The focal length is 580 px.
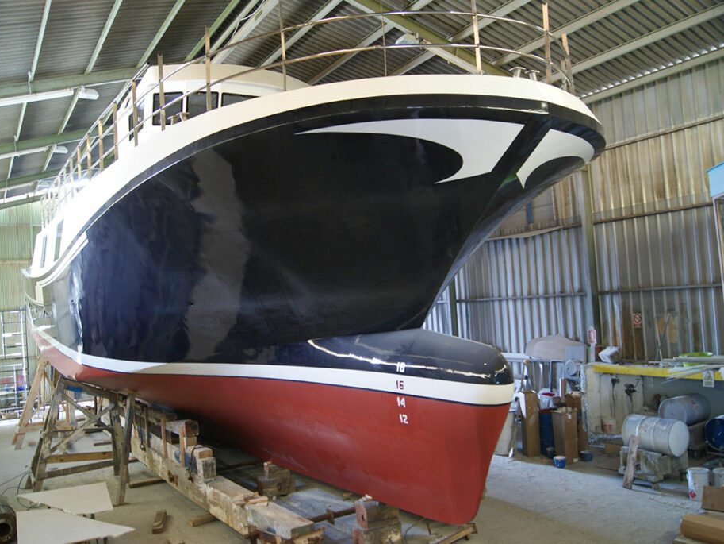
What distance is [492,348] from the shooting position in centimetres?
384

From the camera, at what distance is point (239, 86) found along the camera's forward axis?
17.9 ft

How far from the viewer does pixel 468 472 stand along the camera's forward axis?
3705 mm

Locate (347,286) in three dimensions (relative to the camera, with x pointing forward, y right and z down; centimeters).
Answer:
(453, -11, 11)

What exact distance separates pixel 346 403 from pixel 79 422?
859 centimetres

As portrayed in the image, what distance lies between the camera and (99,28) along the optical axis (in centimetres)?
868

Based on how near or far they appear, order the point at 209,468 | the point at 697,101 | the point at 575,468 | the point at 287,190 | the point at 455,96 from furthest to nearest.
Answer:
the point at 697,101 > the point at 575,468 > the point at 209,468 > the point at 287,190 > the point at 455,96

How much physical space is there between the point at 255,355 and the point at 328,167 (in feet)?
6.16

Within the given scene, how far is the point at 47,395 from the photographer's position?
1355 centimetres

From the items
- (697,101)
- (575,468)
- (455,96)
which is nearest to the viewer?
(455,96)

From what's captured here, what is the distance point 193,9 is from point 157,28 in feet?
2.37

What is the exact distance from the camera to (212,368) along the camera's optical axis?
17.0 feet

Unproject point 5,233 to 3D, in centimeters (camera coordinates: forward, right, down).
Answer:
(1919, -1175, -126)

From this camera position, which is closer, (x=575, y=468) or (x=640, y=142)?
(x=575, y=468)

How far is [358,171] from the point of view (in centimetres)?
394

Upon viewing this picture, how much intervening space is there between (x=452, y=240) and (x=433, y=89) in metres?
1.26

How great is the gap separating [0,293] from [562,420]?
18322 mm

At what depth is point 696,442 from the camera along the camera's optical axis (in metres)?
7.32

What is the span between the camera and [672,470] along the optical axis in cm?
630

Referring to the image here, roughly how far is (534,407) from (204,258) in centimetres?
483

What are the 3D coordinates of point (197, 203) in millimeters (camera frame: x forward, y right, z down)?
(4378, -1240, -516)

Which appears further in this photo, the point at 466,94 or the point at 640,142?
the point at 640,142

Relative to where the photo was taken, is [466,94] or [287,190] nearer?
[466,94]
